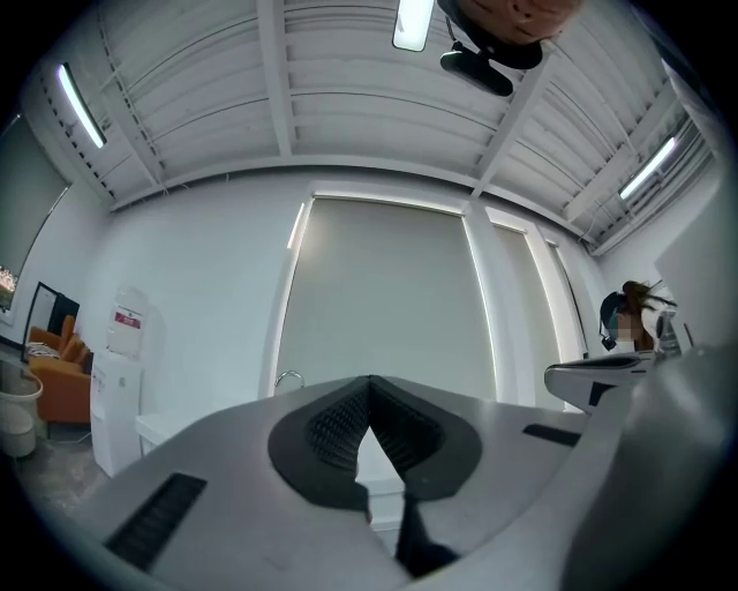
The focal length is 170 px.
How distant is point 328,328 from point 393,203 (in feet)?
4.425

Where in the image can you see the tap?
[286, 378]

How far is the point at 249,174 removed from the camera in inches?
57.72

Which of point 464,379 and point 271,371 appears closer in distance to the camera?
point 271,371

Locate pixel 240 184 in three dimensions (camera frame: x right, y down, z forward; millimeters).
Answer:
(-1338, -1146, 1393)

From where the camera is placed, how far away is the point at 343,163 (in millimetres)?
1401

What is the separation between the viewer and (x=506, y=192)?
1.480 metres

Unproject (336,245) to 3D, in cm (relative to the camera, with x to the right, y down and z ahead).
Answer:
(-26.4, -39.4, 137.3)

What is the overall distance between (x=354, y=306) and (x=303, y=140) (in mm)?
1674

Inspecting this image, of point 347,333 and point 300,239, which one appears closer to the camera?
point 347,333

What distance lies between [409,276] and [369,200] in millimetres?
897

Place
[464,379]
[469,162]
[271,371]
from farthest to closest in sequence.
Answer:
[469,162], [464,379], [271,371]

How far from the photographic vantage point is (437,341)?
1.147 m

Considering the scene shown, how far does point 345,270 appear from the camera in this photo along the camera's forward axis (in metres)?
1.290

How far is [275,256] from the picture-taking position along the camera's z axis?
107.7 cm

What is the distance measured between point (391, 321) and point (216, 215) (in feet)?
5.849

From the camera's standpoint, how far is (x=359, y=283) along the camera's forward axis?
126.1cm

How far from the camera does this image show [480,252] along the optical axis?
143.4 cm
